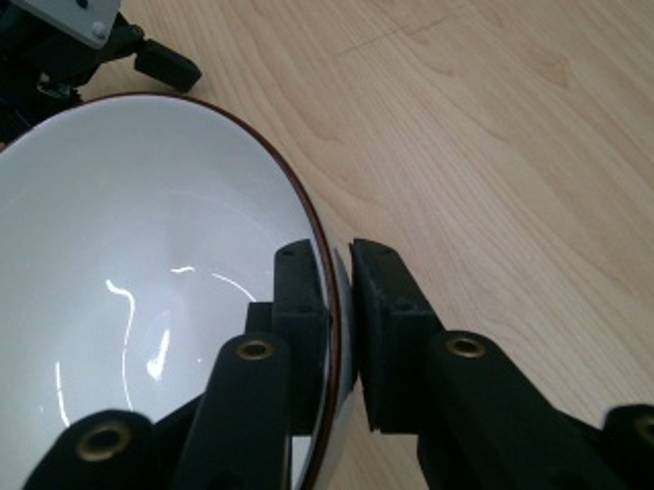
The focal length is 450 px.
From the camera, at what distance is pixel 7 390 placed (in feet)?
0.497

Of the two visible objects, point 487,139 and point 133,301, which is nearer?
point 133,301

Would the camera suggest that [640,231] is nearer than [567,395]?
No

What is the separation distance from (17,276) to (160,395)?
7.0 cm

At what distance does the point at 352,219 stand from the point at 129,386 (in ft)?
0.508

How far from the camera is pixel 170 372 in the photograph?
6.86 inches

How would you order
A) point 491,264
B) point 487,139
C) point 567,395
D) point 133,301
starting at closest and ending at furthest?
point 133,301 → point 567,395 → point 491,264 → point 487,139

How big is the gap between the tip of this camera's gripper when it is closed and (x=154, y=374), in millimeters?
104

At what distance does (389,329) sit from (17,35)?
0.214 meters

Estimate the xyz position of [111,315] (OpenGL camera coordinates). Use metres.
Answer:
(-0.087, -0.028, -0.172)

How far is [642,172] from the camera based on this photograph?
0.935 feet

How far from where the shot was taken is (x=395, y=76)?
313mm

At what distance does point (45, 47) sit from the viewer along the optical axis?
19.9 centimetres

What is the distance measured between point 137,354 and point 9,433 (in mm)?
49

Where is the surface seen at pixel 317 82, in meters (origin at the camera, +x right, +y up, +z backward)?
(-0.007, 0.114, -0.311)

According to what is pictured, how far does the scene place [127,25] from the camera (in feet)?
0.860

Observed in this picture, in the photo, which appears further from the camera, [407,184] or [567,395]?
[407,184]

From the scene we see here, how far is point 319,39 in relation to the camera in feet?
1.069

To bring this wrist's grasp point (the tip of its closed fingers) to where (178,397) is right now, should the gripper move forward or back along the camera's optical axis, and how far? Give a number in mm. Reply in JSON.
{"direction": "forward", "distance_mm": 58}

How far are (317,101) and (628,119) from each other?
0.202 m

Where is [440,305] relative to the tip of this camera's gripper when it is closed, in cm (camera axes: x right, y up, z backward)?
(6.2, -2.7, -13.9)

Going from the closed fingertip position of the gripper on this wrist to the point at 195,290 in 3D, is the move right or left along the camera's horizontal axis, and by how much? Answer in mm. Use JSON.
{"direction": "left", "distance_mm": 53}

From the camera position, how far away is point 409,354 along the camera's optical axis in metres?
0.076

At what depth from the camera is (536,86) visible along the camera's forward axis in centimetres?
31.0

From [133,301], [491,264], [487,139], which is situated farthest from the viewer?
[487,139]

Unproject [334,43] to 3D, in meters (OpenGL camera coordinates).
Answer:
(0.005, 0.147, -0.324)
